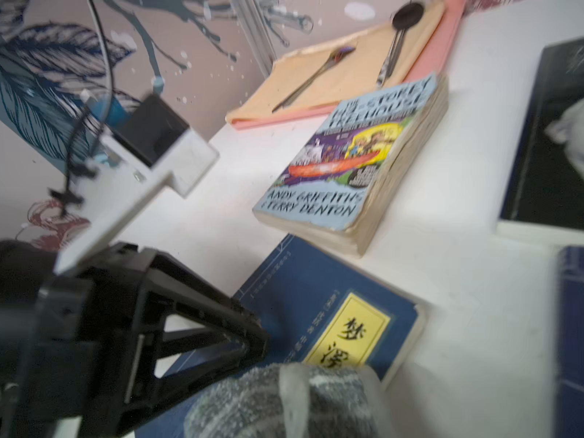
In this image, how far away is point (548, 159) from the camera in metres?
0.167

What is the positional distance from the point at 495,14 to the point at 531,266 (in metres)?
0.347

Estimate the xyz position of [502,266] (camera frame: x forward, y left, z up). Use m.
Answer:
(0.150, -0.120, -0.026)

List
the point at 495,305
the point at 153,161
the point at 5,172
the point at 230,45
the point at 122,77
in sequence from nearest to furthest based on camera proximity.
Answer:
1. the point at 153,161
2. the point at 495,305
3. the point at 5,172
4. the point at 122,77
5. the point at 230,45

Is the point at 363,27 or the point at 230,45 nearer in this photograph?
the point at 363,27

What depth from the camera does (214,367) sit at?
13.0 centimetres

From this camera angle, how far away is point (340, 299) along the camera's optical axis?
161 mm

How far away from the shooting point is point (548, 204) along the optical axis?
14.9 cm

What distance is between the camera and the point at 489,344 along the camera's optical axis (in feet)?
0.417

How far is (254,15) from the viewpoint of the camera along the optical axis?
0.617 metres

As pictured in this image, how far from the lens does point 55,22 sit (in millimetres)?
403

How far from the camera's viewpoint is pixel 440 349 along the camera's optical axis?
0.134m

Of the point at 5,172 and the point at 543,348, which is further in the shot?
the point at 5,172

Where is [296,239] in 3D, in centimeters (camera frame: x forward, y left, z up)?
(21.4, -0.3, -1.8)

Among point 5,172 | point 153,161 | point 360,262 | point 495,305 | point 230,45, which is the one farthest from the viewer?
point 230,45

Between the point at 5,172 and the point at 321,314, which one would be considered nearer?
the point at 321,314

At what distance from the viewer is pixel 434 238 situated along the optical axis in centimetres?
18.0

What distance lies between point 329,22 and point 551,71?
452 mm

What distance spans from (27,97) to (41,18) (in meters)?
0.123

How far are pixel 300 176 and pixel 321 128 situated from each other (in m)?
0.076

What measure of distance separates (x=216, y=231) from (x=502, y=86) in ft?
1.046

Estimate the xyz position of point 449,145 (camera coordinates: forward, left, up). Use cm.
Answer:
(22.9, -13.7, 6.0)

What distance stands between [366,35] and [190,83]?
0.402 meters
